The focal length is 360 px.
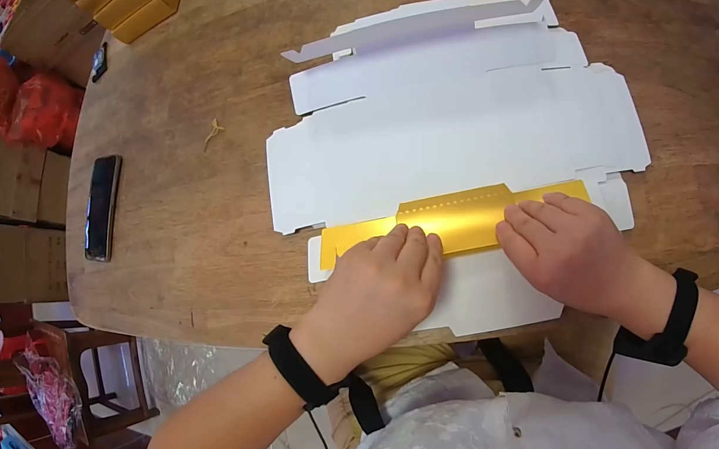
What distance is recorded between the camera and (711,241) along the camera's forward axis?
25.6 centimetres

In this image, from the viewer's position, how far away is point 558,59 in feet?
1.03

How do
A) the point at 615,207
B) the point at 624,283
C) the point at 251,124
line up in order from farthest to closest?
the point at 251,124 → the point at 615,207 → the point at 624,283

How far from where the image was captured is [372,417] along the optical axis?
0.37m

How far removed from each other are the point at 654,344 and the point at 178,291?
0.50 metres

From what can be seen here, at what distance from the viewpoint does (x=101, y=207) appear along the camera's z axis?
0.46 meters

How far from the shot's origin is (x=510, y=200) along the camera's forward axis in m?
0.31

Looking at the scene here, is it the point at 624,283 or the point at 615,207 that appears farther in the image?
the point at 615,207

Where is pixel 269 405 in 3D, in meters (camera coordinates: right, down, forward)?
(-0.070, 0.130, 0.236)

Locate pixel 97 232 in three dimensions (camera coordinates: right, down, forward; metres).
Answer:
(-0.417, 0.011, 0.459)

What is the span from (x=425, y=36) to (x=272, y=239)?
26.7cm

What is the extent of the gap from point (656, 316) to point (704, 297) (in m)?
0.05

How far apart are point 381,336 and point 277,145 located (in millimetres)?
238

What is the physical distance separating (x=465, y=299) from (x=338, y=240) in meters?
0.13

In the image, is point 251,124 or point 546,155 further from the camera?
point 251,124

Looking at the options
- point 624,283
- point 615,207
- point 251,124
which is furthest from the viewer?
point 251,124

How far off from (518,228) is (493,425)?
16.0 centimetres

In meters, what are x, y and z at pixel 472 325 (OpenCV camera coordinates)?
(0.102, 0.092, 0.310)

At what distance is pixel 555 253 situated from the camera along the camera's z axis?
22.5 centimetres

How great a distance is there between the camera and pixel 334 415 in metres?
0.51

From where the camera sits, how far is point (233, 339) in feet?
1.25

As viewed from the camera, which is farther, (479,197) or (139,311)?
(139,311)

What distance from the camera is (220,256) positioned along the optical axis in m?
0.40
